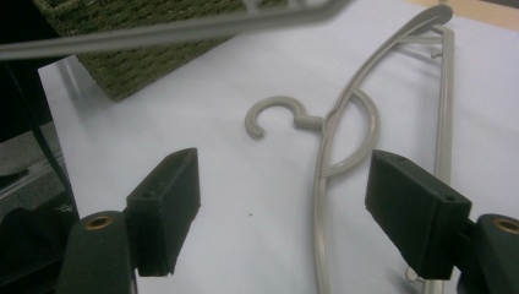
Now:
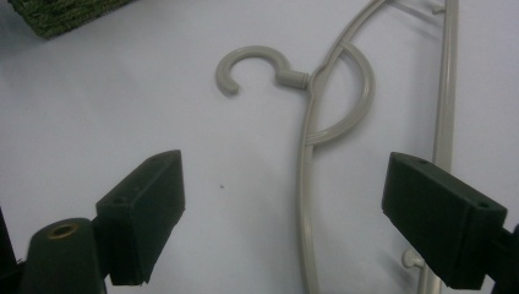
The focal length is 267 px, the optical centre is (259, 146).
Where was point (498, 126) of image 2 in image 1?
[502, 154]
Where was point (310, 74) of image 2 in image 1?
[323, 117]
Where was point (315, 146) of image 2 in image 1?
[328, 178]
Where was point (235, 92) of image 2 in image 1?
[261, 136]
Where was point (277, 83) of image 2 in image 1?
[296, 127]
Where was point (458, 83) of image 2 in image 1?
[460, 117]
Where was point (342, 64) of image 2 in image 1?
[352, 106]
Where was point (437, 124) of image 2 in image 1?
[440, 154]
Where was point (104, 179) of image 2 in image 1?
hidden
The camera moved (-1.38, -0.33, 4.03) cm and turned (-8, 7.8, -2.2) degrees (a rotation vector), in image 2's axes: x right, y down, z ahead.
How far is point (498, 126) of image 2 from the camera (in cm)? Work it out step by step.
In image 1: (502, 154)
Lens distortion: small
With the camera's turn undone = (502, 154) rotated by (8, -7.8, 2.2) degrees = (443, 125)
Disparity in x = 443 - 498 = -55 px
Pixels from centre = 443 - 259 = 184 px
Depth = (focal length * move right - pixels from centre * move ahead) / disparity = (267 * (-1.38) - 184 * 4.03) / (-55) = (-368.46 - 741.52) / (-55) = -1109.98 / (-55) = 20.2 cm
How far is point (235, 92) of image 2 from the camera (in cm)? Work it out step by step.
In image 1: (261, 136)
Lens distortion: small
With the camera's turn undone = (261, 136) rotated by (8, -7.8, 2.2) degrees = (225, 97)
Disparity in x = 225 - 235 = -10 px
Pixels from centre = 225 - 259 = -34 px
Depth = (focal length * move right - pixels from centre * move ahead) / disparity = (267 * (-1.38) - (-34) * 4.03) / (-10) = (-368.46 - (-137.02)) / (-10) = -231.44 / (-10) = 23.1 cm
